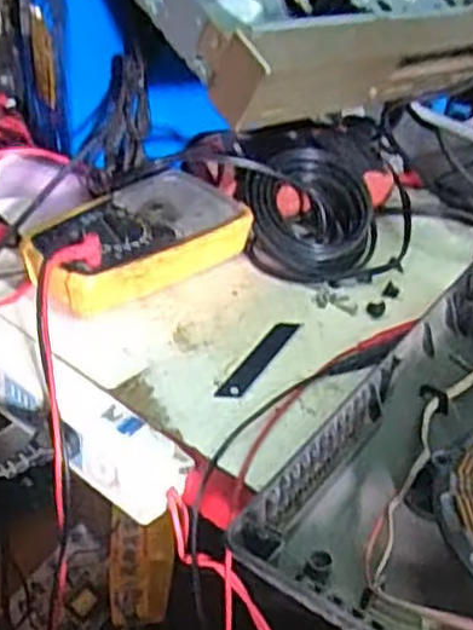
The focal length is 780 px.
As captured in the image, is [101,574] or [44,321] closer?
[44,321]

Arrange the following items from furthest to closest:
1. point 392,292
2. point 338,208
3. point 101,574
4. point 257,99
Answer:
1. point 101,574
2. point 338,208
3. point 392,292
4. point 257,99

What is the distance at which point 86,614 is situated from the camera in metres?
0.744

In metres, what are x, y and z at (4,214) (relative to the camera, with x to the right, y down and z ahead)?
(-0.173, -0.073, 0.594)

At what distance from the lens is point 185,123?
2.206 feet

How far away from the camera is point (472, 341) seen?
0.528 m

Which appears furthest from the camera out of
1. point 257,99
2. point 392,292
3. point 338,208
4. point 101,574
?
point 101,574

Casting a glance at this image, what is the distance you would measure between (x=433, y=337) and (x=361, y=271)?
11.1 centimetres

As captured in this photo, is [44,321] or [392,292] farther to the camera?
[392,292]

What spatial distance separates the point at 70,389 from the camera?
0.481 meters

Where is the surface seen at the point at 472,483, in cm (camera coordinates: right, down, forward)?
(11.6, 8.3, 38.1)

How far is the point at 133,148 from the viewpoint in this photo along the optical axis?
624 millimetres

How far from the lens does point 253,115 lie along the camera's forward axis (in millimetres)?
497

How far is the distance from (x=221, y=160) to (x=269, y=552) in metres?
0.356

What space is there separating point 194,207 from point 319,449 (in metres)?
0.242

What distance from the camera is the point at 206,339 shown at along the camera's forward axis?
0.536 m

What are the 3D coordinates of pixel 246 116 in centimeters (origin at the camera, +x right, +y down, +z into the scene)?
(0.6, -12.0, 49.7)

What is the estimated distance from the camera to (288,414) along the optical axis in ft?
1.565

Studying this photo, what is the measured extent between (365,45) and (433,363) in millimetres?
211

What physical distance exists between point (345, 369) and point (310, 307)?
8.0 centimetres

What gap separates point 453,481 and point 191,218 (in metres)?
0.287

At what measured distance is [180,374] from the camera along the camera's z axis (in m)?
0.504

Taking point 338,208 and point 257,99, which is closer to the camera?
point 257,99
